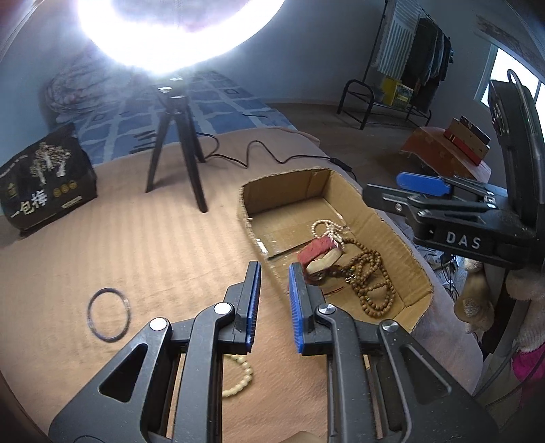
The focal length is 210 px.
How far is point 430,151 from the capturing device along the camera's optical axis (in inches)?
44.18

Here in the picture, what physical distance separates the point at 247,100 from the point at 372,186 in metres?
0.738

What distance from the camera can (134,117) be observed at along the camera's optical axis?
1.780 feet

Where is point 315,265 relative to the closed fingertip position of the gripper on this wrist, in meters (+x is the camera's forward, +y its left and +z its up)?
(0.108, -0.050, -0.025)

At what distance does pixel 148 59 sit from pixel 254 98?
25.92 inches

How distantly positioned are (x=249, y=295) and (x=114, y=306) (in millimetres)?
225

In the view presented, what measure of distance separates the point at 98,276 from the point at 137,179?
0.659ft

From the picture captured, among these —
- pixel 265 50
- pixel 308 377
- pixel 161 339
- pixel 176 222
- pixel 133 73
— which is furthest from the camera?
pixel 265 50

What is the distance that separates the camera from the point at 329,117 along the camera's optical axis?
5.256 ft

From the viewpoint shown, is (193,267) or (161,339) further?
(193,267)

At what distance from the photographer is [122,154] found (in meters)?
0.400

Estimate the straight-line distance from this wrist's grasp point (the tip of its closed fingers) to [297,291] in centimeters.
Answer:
4.1

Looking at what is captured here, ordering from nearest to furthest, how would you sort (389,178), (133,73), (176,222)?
(176,222) → (133,73) → (389,178)

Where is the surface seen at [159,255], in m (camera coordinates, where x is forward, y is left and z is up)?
(0.250, 0.153, -0.054)

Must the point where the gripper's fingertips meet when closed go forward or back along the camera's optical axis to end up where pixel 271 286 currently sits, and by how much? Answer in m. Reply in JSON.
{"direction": "forward", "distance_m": 0.117}

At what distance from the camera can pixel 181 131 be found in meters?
0.256

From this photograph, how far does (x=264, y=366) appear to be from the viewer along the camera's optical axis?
18.1cm

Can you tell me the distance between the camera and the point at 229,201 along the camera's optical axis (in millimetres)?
336

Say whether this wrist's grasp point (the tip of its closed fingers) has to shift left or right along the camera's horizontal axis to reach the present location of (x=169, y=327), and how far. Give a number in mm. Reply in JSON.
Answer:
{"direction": "left", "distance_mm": 39}

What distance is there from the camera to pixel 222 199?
336 mm

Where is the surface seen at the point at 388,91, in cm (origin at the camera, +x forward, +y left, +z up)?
(150.3, -108.5, 115.9)

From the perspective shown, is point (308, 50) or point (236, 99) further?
point (308, 50)

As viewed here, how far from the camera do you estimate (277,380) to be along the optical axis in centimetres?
17.1

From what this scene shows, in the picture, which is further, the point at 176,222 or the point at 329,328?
the point at 176,222

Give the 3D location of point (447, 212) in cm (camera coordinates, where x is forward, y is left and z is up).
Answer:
(8.6, -9.6, 0.1)

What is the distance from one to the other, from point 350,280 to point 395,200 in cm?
16.6

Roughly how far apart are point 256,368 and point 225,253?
0.152m
